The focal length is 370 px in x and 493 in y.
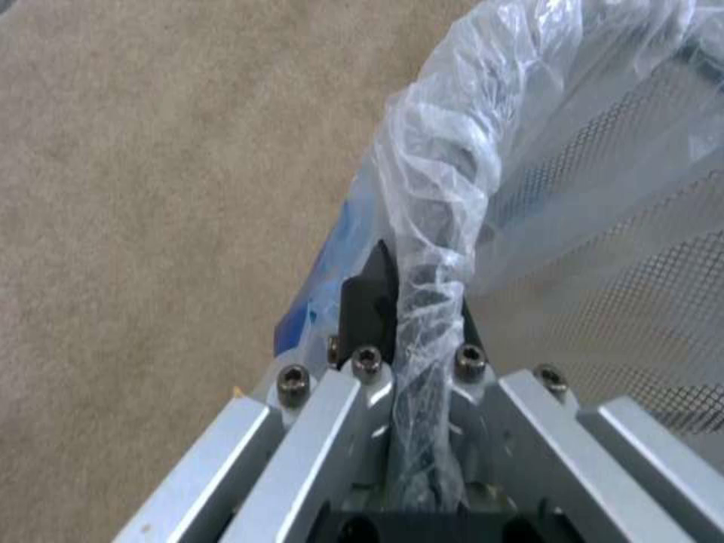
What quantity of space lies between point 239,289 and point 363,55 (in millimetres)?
363

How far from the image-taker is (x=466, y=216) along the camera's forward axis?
0.355 ft

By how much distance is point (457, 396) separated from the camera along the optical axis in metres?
0.097

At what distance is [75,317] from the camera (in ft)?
1.355

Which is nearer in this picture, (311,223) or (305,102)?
(311,223)

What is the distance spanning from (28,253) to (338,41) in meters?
0.480

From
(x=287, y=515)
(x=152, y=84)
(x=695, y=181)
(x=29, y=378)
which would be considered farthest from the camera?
(x=152, y=84)

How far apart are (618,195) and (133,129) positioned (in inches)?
21.67

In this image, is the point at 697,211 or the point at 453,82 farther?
the point at 697,211

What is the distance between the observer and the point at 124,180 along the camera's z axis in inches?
18.62

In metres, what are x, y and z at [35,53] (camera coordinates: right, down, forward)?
(-0.447, -0.227, 0.501)

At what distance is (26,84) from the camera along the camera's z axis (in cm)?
48.5

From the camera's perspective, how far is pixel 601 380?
0.208 meters

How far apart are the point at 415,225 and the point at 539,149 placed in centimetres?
8.7

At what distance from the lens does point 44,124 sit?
47.3cm

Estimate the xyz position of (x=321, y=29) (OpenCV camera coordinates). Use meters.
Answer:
(-0.071, -0.311, 0.620)

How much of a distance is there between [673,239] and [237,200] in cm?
45.5

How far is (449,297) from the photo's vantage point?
0.106 meters

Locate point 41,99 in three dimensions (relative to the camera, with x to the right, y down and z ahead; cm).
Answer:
(-42.2, -17.4, 48.3)

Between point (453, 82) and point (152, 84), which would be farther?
point (152, 84)

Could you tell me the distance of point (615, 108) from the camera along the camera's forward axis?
15.5 centimetres

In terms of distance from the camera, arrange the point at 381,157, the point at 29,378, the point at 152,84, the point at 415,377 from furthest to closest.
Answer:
the point at 152,84, the point at 29,378, the point at 381,157, the point at 415,377

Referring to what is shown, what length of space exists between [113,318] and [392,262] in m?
0.422
